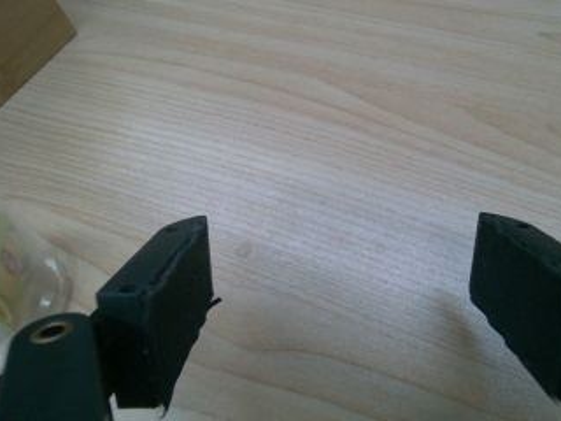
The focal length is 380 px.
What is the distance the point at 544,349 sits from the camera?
66 mm

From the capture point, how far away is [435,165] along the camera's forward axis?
136 mm

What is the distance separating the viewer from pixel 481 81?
15.3 centimetres

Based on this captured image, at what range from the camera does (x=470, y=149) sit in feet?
0.450

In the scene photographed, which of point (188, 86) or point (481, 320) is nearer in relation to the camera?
point (481, 320)

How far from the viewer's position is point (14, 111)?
186 millimetres

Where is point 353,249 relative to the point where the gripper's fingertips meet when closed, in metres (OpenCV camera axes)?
(0.007, 0.007, 0.013)

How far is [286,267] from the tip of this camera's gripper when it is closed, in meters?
0.024

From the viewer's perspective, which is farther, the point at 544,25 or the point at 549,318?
the point at 544,25

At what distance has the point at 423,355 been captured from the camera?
10.5 centimetres

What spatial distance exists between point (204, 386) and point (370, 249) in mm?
65

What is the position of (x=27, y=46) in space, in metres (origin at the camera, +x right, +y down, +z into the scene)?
(-0.121, -0.079, 0.191)

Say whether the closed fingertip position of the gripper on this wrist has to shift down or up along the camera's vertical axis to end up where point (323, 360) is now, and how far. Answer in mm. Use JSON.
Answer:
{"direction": "down", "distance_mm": 37}

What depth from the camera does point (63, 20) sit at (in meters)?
0.203

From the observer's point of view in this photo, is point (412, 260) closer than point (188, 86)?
Yes

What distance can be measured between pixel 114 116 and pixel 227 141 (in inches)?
2.21

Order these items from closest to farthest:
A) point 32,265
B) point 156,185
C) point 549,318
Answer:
point 549,318
point 32,265
point 156,185

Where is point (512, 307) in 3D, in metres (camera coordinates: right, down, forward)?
(0.048, 0.020, 0.075)

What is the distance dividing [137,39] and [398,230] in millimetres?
167

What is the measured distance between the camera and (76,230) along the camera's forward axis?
0.146 meters

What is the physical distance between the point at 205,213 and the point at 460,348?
0.309 feet

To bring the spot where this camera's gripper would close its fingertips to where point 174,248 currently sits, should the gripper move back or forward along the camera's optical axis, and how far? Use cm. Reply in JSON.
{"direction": "back", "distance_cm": 3.1}

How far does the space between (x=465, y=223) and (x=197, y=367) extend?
0.316 feet

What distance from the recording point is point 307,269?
0.124m

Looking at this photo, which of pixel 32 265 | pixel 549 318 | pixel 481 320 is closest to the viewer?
pixel 549 318

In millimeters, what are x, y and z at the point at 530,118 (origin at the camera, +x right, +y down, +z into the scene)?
(97, -36, 140)

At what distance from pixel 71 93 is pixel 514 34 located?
0.207 metres
